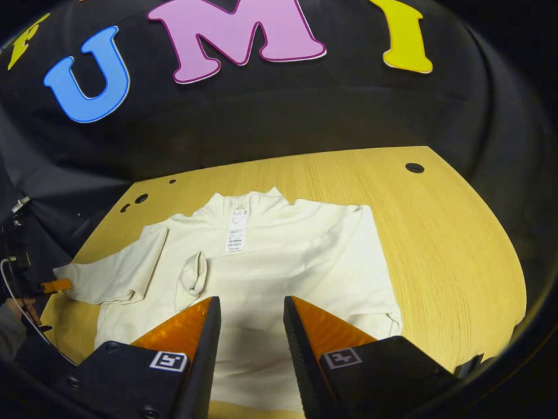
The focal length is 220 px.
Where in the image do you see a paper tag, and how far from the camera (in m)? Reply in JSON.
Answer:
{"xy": [236, 230], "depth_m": 0.418}

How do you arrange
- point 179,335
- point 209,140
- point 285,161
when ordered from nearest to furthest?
point 179,335, point 209,140, point 285,161

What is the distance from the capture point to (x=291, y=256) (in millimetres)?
347

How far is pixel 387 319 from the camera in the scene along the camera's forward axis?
0.735 feet

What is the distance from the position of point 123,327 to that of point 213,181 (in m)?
0.50

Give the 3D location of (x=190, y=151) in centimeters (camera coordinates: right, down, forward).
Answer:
(-26.7, -20.3, 59.5)

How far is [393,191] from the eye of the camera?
1.473 ft

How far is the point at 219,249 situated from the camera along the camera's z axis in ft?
1.27

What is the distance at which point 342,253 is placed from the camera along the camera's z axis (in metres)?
0.32

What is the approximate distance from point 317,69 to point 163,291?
634 millimetres

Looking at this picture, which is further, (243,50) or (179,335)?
(243,50)

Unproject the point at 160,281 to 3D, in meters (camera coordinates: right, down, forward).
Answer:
(-0.218, 0.157, 0.338)

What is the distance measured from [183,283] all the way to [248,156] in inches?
18.87

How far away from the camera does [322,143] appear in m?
0.61

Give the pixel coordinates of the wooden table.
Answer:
[449,242]

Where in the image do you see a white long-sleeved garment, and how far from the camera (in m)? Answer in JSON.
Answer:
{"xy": [296, 255], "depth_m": 0.345}

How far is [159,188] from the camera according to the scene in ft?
2.14

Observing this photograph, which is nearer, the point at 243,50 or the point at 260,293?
the point at 260,293

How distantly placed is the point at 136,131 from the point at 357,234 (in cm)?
64.3

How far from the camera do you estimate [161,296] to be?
0.31m
